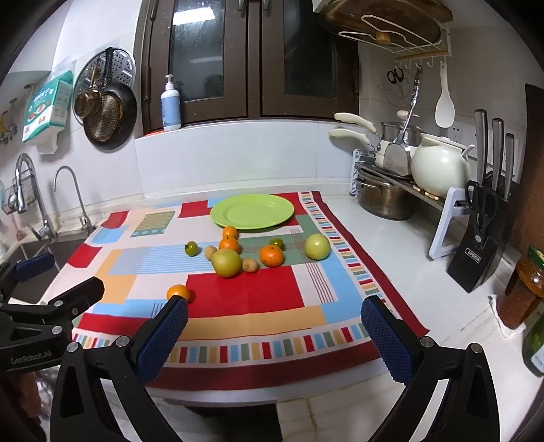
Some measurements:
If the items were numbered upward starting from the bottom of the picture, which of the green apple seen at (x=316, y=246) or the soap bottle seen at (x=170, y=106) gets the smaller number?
the green apple

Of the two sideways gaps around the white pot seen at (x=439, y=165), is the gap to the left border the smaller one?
no

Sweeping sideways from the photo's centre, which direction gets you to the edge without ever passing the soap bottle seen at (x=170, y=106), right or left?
right

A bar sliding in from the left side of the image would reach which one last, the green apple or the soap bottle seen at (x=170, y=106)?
the green apple

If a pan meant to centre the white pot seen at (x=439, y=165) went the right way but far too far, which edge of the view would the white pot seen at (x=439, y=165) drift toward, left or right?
left

